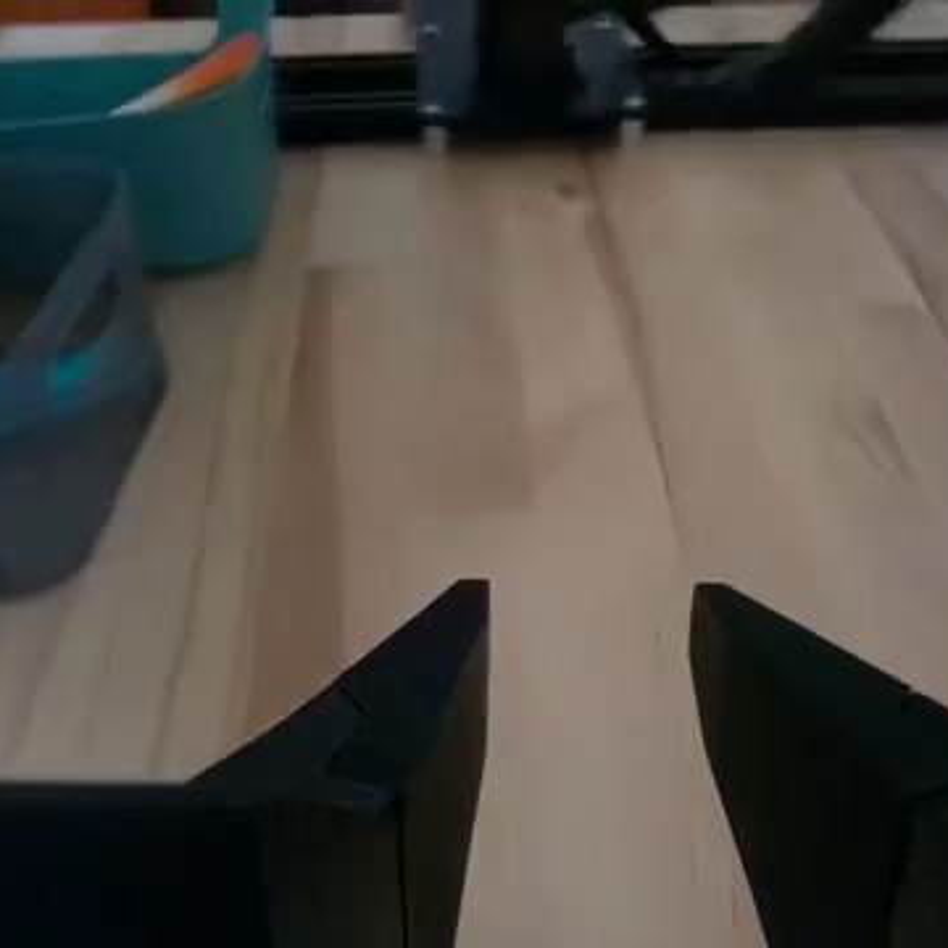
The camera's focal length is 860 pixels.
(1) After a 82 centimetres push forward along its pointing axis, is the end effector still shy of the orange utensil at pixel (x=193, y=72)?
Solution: No
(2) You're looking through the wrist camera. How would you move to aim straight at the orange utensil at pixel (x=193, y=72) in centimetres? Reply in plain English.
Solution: Roughly 17.1 centimetres left and 10.1 centimetres up.
